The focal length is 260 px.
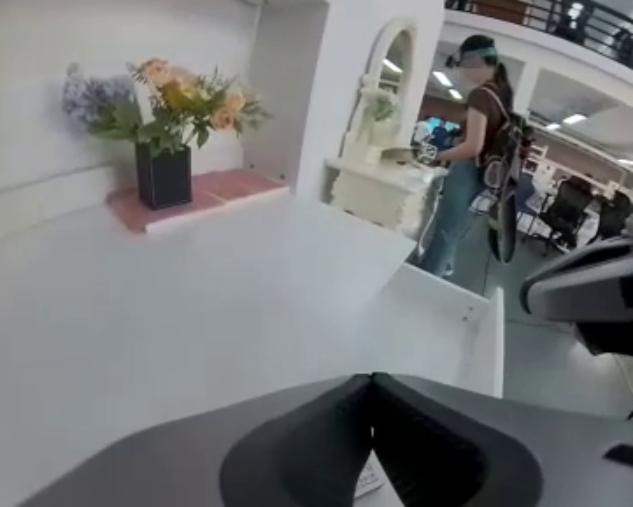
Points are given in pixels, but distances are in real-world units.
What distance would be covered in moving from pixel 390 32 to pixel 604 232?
2775 millimetres

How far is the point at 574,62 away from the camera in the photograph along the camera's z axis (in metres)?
1.95

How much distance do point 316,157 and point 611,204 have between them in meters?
2.97

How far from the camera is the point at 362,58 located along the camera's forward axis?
1.08 metres

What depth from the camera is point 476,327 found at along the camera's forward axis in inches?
20.70

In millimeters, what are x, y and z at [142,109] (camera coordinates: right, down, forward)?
(-358, -282, 464)

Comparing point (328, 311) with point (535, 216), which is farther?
point (535, 216)

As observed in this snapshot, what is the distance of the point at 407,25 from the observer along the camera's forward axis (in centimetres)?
113.9

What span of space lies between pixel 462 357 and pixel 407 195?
2.540 ft

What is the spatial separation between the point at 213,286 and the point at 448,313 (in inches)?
19.60

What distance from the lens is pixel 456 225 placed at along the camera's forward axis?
145.5 centimetres

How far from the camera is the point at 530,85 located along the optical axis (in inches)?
95.99

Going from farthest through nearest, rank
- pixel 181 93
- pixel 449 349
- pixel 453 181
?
pixel 453 181
pixel 449 349
pixel 181 93

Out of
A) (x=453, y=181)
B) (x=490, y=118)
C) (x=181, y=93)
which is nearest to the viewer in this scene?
(x=181, y=93)

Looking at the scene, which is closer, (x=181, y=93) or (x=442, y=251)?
(x=181, y=93)

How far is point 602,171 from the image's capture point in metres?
2.90

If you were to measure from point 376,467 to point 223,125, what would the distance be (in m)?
0.54

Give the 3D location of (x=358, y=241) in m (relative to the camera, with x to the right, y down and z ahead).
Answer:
(0.090, -0.027, 0.566)

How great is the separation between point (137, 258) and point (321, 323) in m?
0.31

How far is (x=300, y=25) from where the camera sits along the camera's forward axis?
0.55 meters

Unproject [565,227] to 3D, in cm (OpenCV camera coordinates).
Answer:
(318.0, -35.3, 248.3)

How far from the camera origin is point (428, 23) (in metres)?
1.46

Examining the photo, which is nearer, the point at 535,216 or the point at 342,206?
the point at 342,206
